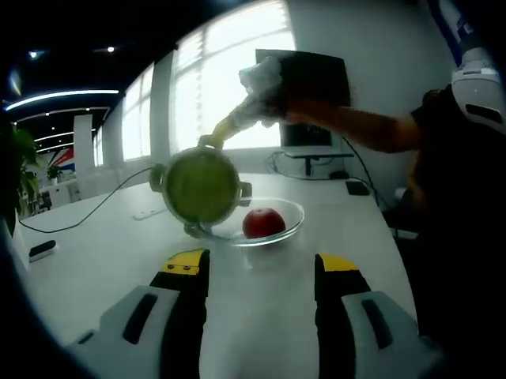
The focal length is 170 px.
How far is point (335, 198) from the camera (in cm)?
49.5
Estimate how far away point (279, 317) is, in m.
0.127
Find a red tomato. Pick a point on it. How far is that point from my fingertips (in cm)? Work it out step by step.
Where the fingertips would meet: pixel (255, 248), depth ≈ 12.4 cm
Red tomato: pixel (262, 221), depth ≈ 25.7 cm
Ahead = object depth - fingertip depth = 25.7 - 12.4 = 13.3 cm
Right of the fingertips ≈ 0.9 cm
Down from the fingertips ≈ 0.7 cm
Distance = √(ahead² + right² + down²) = √(13.3² + 0.9² + 0.7²) = 13.3 cm
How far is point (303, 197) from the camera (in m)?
0.534
